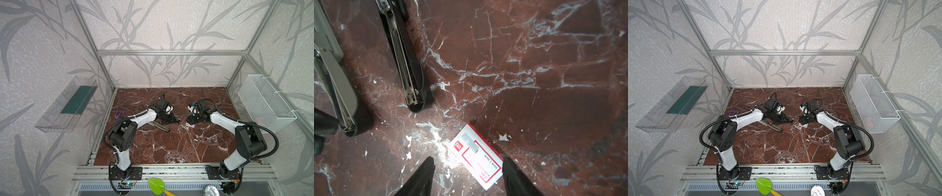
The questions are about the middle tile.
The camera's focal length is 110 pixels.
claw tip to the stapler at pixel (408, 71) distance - 0.120m
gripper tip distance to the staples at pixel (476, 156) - 0.050m
